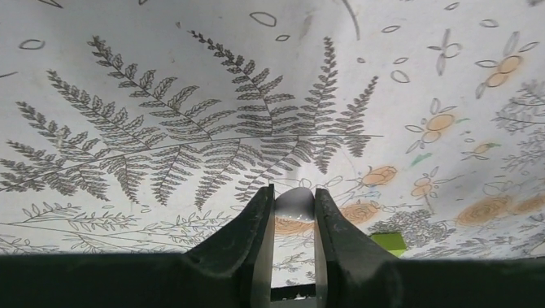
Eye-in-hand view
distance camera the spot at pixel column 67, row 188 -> Approx. 0.157 meters
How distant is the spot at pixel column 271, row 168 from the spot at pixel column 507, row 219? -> Approx. 0.217 meters
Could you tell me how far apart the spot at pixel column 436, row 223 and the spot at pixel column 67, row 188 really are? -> Approx. 0.228 meters
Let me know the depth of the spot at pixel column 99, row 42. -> Approx. 0.107 meters
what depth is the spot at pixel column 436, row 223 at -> Approx. 0.246 meters
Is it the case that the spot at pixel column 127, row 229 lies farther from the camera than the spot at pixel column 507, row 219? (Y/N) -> N
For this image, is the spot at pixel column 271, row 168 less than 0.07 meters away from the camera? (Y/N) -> N
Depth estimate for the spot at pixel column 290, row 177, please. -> Approx. 0.175 meters
